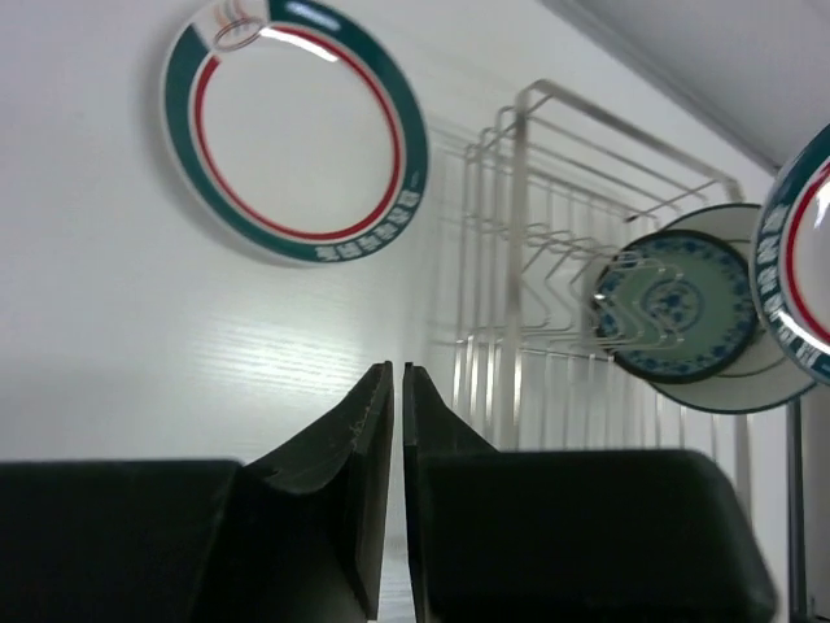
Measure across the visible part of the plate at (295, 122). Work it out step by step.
True span ≈ 19.3 cm
Edges: (166, 131), (424, 131)
Span in the image = 424 − 166 = 258 px
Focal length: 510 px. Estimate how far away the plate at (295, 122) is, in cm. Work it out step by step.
Distance = focal length × true span / span in the image = 510 × 19.3 / 258 = 38.2 cm
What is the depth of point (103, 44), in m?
0.309
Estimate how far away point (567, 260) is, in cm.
52.5
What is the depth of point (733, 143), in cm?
75.9
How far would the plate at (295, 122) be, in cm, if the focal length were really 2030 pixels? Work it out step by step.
Distance = focal length × true span / span in the image = 2030 × 19.3 / 258 = 151.9 cm
